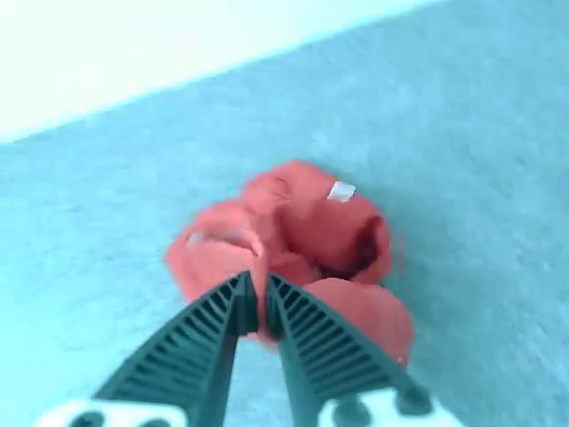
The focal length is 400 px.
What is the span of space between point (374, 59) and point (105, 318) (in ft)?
1.252

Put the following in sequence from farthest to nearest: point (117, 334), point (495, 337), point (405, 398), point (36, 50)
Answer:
point (36, 50) > point (117, 334) > point (495, 337) > point (405, 398)

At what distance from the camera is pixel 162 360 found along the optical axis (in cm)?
9.1

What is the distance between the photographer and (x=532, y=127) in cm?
37.7

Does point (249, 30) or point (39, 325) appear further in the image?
point (249, 30)

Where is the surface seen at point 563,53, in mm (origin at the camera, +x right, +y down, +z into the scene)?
(283, -161, 403)

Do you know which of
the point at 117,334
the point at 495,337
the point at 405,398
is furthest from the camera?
the point at 117,334

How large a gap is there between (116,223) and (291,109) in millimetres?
217

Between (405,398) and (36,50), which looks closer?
(405,398)

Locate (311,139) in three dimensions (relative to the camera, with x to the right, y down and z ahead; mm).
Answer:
(30, -77, 412)

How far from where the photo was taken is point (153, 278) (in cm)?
38.1

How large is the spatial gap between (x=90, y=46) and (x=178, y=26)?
9.3 cm

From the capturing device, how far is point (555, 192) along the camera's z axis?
0.350 meters

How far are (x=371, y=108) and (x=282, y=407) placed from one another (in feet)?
0.964

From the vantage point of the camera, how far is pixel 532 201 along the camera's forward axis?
1.151 feet

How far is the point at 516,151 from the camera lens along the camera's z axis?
1.216ft

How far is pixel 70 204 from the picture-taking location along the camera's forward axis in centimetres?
43.0

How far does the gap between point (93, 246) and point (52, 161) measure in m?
0.127

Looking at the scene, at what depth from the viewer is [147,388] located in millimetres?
83

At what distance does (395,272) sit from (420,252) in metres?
0.029

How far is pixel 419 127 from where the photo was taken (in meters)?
0.398

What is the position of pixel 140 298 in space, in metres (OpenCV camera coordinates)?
(-0.132, 0.079, 0.376)
